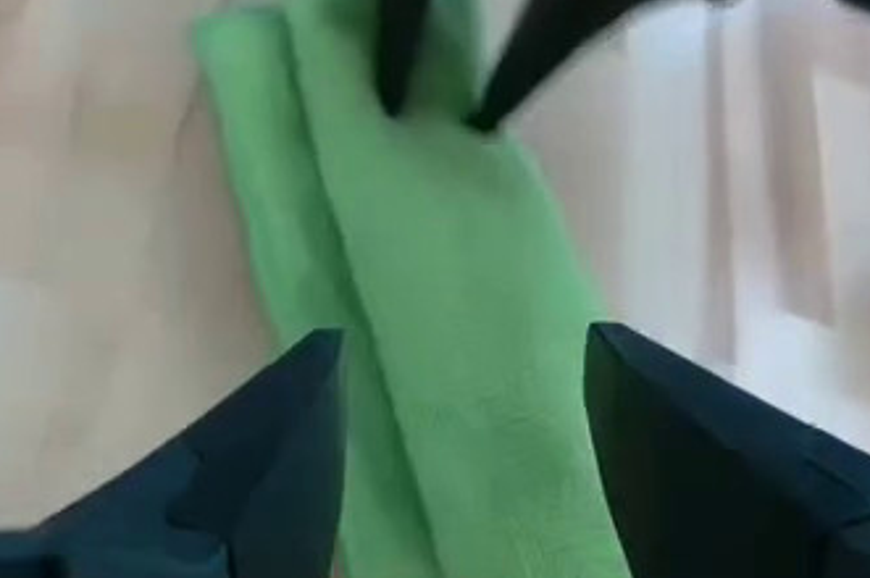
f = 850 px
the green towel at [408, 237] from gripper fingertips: 102 millimeters.
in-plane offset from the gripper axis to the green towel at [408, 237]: Left by 4 millimeters; down by 22 millimeters.
